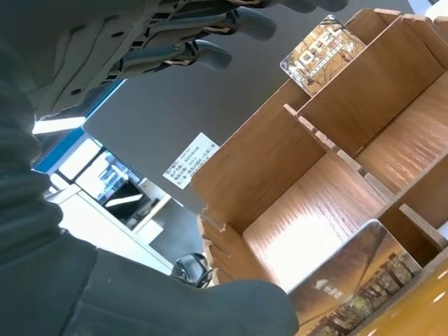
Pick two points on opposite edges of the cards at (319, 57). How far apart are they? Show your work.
Physical size ≈ 5.2 cm
Edges: (295, 81), (347, 30)
Size in pixels = √((347 − 295)² + (81 − 30)²) = 73 px
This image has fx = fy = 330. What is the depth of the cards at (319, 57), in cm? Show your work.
Distance from the camera = focal length × physical size / size in pixels = 330 × 5.2 / 73 = 23.5 cm
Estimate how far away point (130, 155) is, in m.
0.340
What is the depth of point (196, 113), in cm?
34.7
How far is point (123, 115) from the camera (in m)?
0.325
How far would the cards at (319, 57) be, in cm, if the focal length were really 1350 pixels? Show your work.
Distance from the camera = focal length × physical size / size in pixels = 1350 × 5.2 / 73 = 96.2 cm
